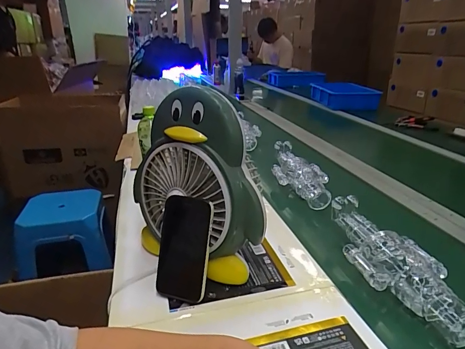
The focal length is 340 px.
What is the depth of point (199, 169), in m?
0.506
